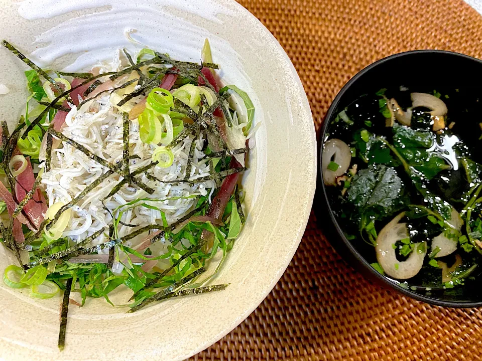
The length of the shredded nori strip @ (98, 159) is what, in millimeters? A rough figure will do. 50 mm
what depth is the shredded nori strip @ (98, 159) at
In millimeters, please. A rough figure will do. 207 mm
